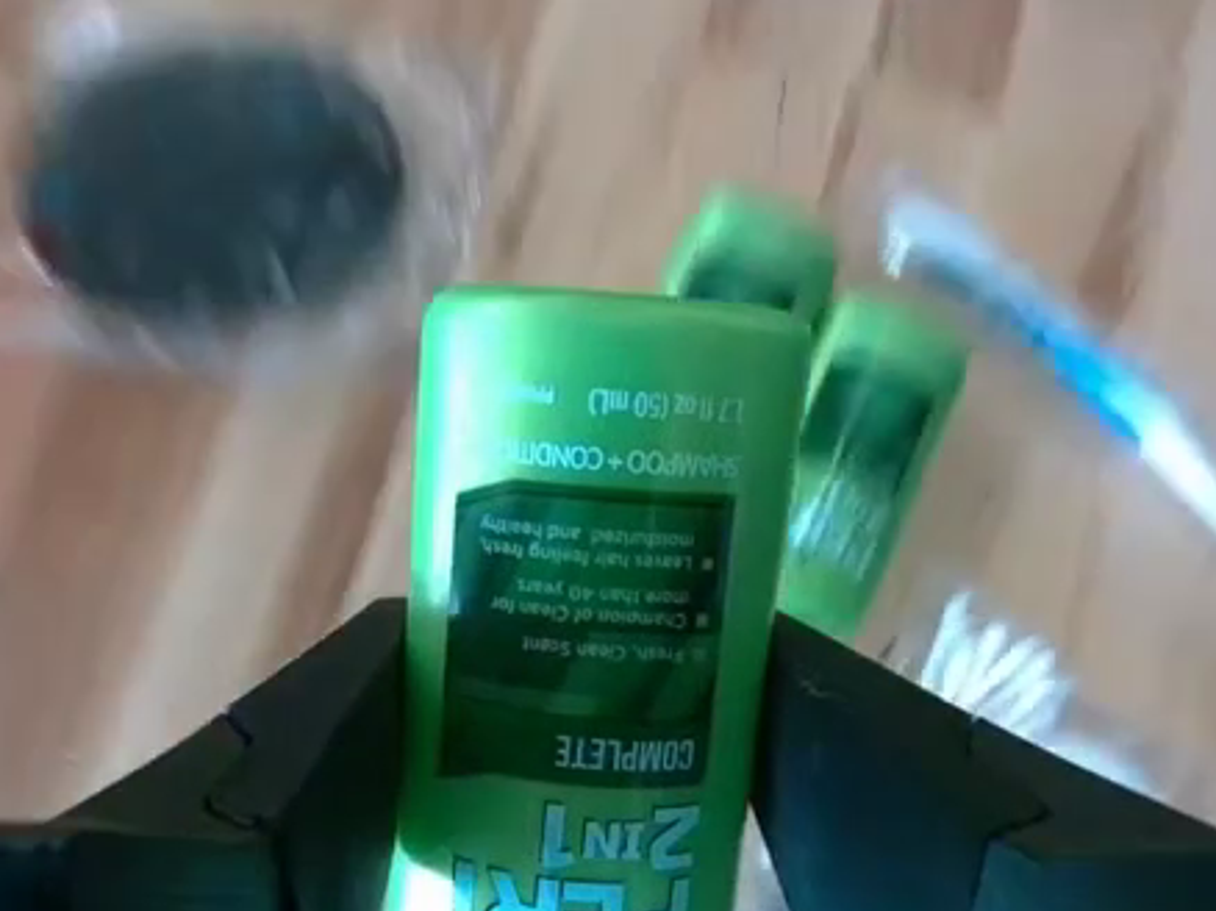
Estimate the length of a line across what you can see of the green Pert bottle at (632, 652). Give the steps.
Actual size ~ 3.6 cm
Edge pixels: (408, 634), (765, 663)
Apparent size = sqrt((765 - 408)**2 + (663 - 634)**2) = 358 px
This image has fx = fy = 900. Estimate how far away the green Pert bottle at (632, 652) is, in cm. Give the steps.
Depth = focal length * actual size / apparent size = 900 * 3.6 / 358 = 9.1 cm
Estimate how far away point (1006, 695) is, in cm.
20.8
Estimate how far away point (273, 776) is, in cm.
6.4
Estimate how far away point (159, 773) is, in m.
0.065
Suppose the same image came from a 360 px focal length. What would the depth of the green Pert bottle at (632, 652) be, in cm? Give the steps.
Depth = focal length * actual size / apparent size = 360 * 3.6 / 358 = 3.6 cm
